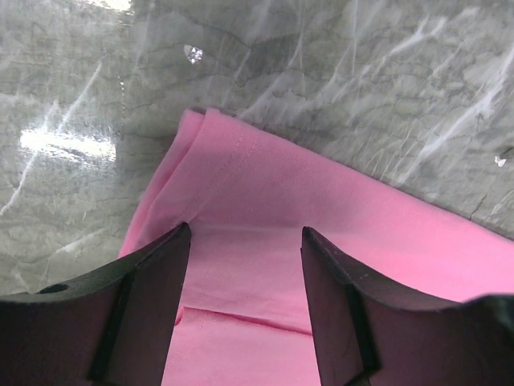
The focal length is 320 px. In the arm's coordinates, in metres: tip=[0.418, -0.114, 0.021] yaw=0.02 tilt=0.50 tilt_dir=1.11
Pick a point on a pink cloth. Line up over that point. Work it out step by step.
Pink cloth: pixel (246, 188)
Going straight down, the gripper lands at: (239, 222)
Error right in the image ≈ 0.003 m
Error up in the image ≈ 0.019 m
Image right, in the arm's axes = (cos(yaw), sin(yaw)) = (cos(0.02), sin(0.02)) = (1.000, 0.020)
Image up, in the arm's axes = (-sin(yaw), cos(yaw)) = (-0.020, 1.000)
Move = error right × image right + error up × image up = 0.003 × (1.000, 0.020) + 0.019 × (-0.020, 1.000) = (0.003, 0.019) m
Target = tip + move = (0.418, -0.114) + (0.003, 0.019) = (0.421, -0.095) m
Length of the move = √(0.003² + 0.019²) = 0.019 m
Lined up before the move (within 0.02 m)? 0.019 < 0.02, so yes
